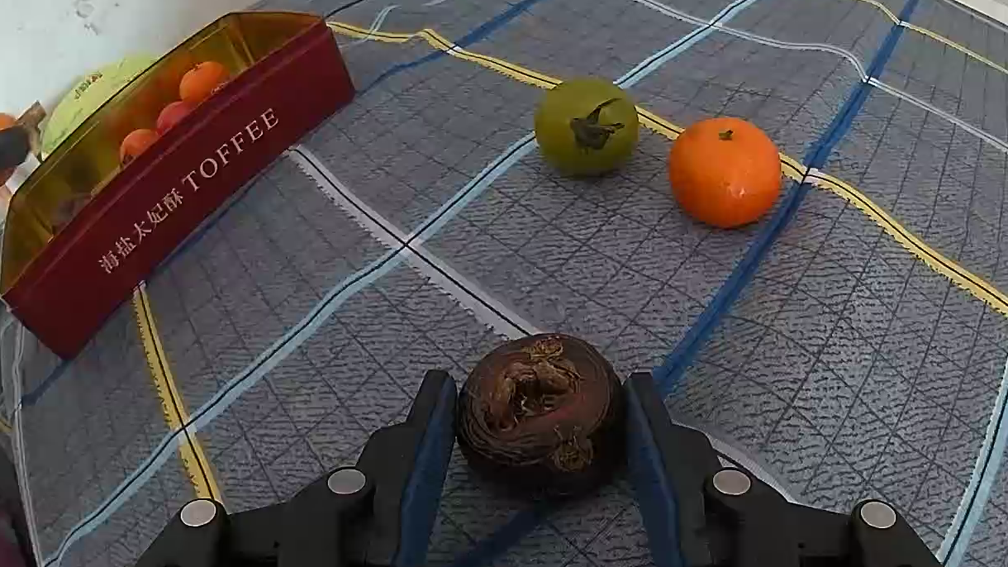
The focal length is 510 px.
How wide do my fingers need to spread to hold the green fruit at 586,122 in millimetres? Answer in a sentence.
A gripper closing on the green fruit at 586,122 needs an opening of about 37 mm.
What's the actual width across the dark brown fruit at 540,416 in millimetres? Answer in a sentence.
The physical width of the dark brown fruit at 540,416 comes out to 38 mm.
Which is closer to where the photo was taken from, the green fruit at 586,122 or the dark brown fruit at 540,416? Answer in a sentence.
Measured from the camera, the closer of the green fruit at 586,122 and the dark brown fruit at 540,416 is the dark brown fruit.
So how far away from us is the small orange at 724,167 in this picture in millimetres? Answer in a sentence.
The range from the camera to the small orange at 724,167 is 145 mm.
